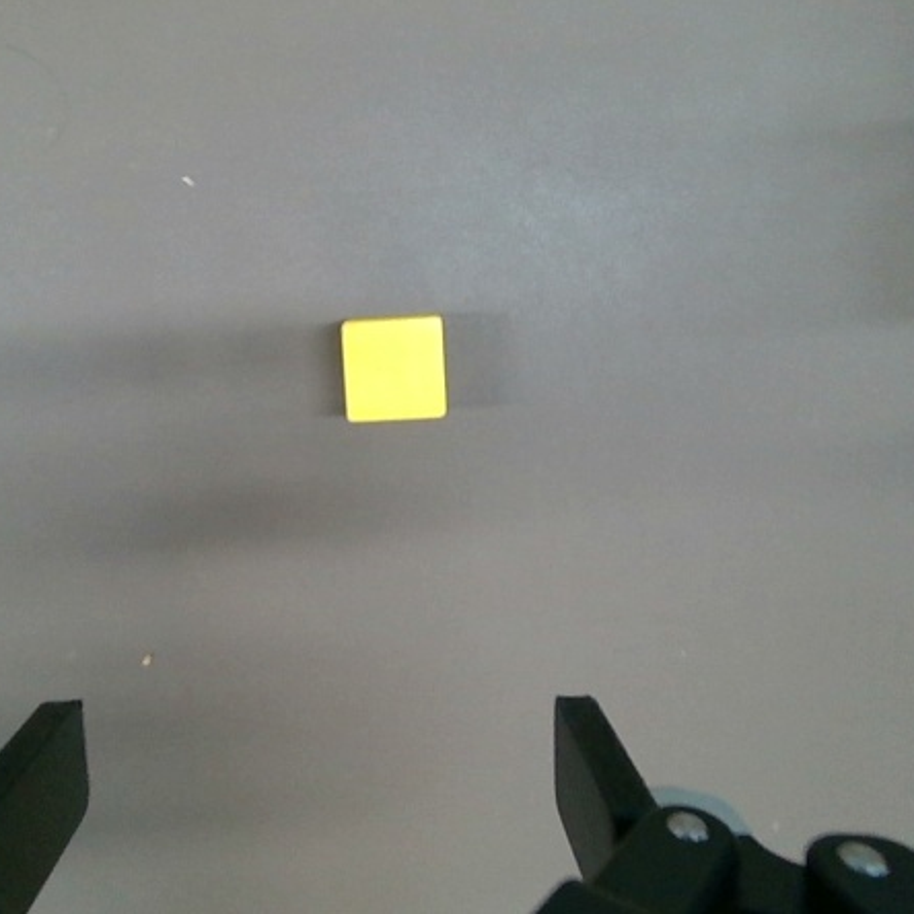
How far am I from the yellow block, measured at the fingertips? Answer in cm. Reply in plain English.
Distance from the fingertips to the yellow block: 24.8 cm.
